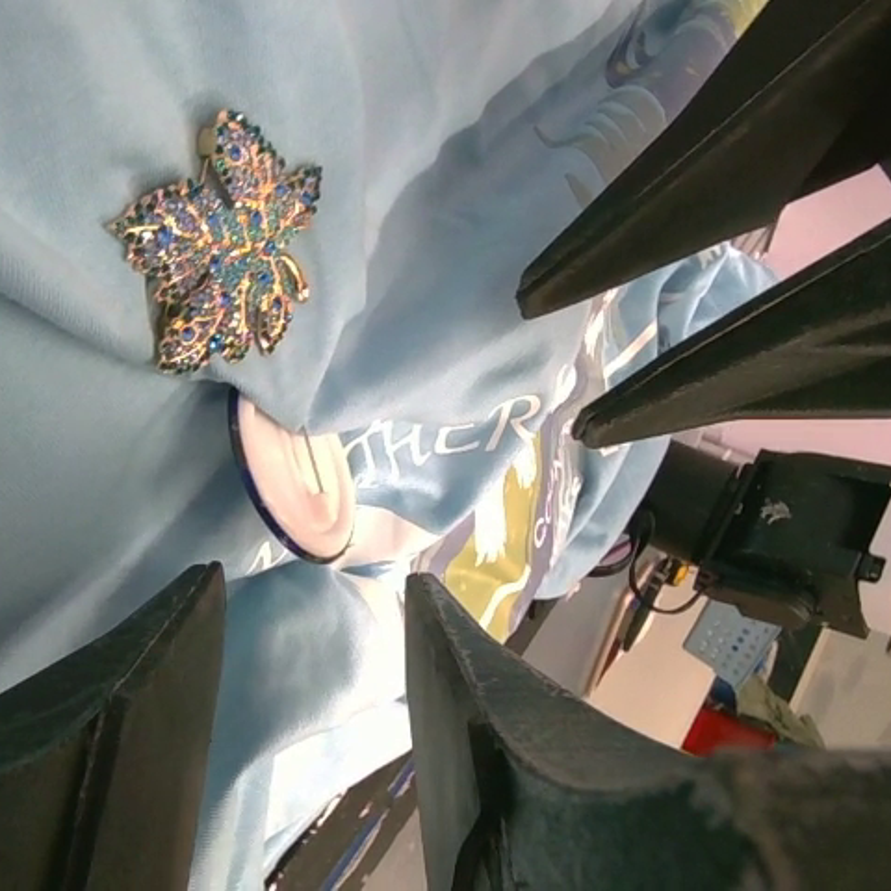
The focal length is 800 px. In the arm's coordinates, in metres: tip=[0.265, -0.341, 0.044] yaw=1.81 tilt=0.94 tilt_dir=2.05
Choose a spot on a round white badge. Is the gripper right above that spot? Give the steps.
Round white badge: at (299, 487)
Where the gripper would land: (199, 515)
Gap right in the picture ≈ 0.011 m
Gap up in the picture ≈ 0.009 m
Picture right, in the arm's axes = (cos(yaw), sin(yaw)) = (cos(1.81), sin(1.81)) = (-0.237, 0.972)
Picture up, in the arm's axes = (-sin(yaw), cos(yaw)) = (-0.972, -0.237)
Move = gap right * picture right + gap up * picture up = 0.011 * (-0.237, 0.972) + 0.009 * (-0.972, -0.237) = (-0.011, 0.009) m
Goal = tip + move = (0.265, -0.341) + (-0.011, 0.009) = (0.254, -0.332) m
Distance to move = sqrt((-0.011)^2 + 0.009^2) = 0.014 m
Lined up (within 0.02 m)? 0.014 < 0.02, so yes
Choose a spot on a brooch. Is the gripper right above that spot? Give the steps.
Brooch: at (219, 240)
Where the gripper would land: (199, 515)
Gap right in the picture ≈ 0.008 m
Gap up in the picture ≈ 0.057 m
Picture right, in the arm's axes = (cos(yaw), sin(yaw)) = (cos(1.81), sin(1.81)) = (-0.237, 0.972)
Picture up, in the arm's axes = (-sin(yaw), cos(yaw)) = (-0.972, -0.237)
Move = gap right * picture right + gap up * picture up = 0.008 * (-0.237, 0.972) + 0.057 * (-0.972, -0.237) = (-0.057, -0.006) m
Goal = tip + move = (0.265, -0.341) + (-0.057, -0.006) = (0.208, -0.347) m
Distance to move = sqrt((-0.057)^2 + (-0.006)^2) = 0.057 m
Lined up (within 0.02 m)? 0.057 >= 0.02, so no
